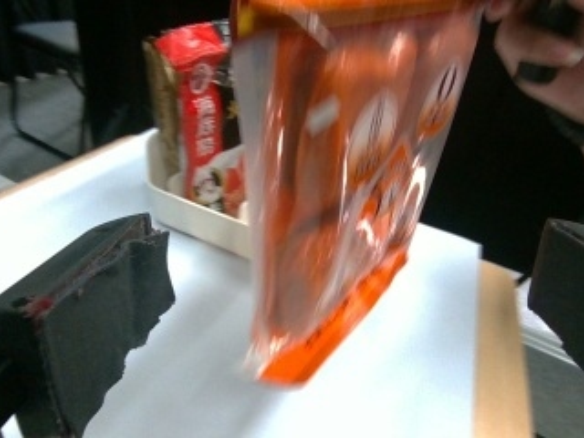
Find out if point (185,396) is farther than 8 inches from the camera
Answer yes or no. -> Yes.
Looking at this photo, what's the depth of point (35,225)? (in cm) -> About 40.1 centimetres.
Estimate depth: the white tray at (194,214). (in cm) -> Depth: 39.6 centimetres.
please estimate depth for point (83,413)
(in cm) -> About 6.3 centimetres from the camera.
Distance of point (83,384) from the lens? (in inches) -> It's about 2.5 inches away.
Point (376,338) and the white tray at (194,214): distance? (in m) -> They're about 0.210 metres apart.
